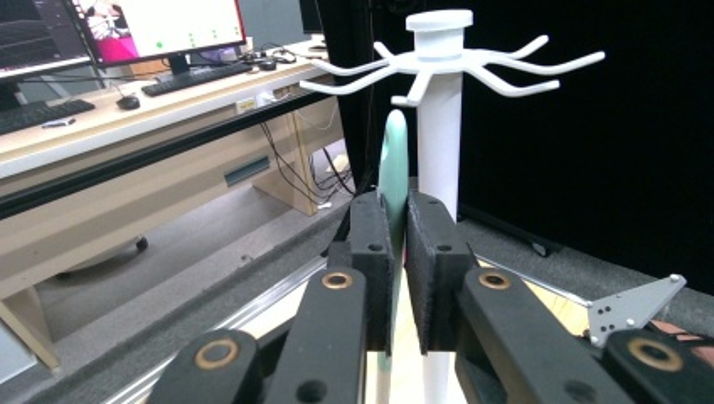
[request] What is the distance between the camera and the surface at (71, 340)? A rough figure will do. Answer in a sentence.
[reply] The surface at (71, 340) sits 135 centimetres from the camera.
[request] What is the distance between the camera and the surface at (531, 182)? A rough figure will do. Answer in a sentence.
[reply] The surface at (531, 182) sits 134 centimetres from the camera.
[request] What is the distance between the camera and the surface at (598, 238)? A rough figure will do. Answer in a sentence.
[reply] The surface at (598, 238) sits 128 centimetres from the camera.
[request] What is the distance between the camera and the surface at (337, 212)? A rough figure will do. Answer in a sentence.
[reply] The surface at (337, 212) sits 191 centimetres from the camera.
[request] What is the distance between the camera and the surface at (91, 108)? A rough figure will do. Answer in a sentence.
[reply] The surface at (91, 108) sits 129 centimetres from the camera.
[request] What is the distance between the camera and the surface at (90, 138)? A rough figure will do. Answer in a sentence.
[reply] The surface at (90, 138) sits 111 centimetres from the camera.
